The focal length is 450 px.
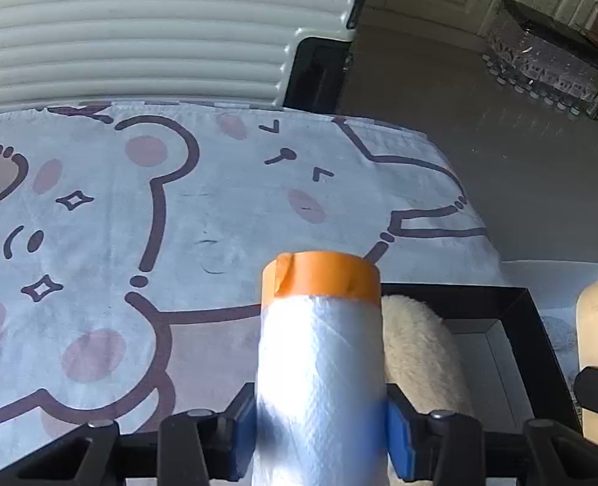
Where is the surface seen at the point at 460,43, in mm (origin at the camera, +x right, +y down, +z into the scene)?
(536, -693, 1364)

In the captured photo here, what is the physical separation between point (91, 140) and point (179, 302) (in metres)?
0.226

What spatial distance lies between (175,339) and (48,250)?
0.471 ft

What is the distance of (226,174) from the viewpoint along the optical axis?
445 millimetres

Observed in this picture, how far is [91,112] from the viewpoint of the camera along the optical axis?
0.465m

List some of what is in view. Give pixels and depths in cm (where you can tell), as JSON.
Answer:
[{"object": "bear-print cloth", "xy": [80, 234], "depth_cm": 36.2}, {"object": "orange band", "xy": [325, 277]}, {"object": "white ribbed suitcase", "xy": [140, 29], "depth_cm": 42.9}, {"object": "box", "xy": [517, 325], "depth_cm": 33.7}]

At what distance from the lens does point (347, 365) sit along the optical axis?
0.124 meters

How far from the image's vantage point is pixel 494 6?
4.120ft

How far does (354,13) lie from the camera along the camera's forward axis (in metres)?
0.459

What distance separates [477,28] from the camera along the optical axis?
132.1 centimetres

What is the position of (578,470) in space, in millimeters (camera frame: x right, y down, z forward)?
(57, 45, 70)

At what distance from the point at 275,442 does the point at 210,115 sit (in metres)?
0.437

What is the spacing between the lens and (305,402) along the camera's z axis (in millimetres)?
119

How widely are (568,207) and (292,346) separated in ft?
3.255

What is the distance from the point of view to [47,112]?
455 millimetres

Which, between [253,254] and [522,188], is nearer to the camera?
[253,254]

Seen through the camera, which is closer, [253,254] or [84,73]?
[253,254]
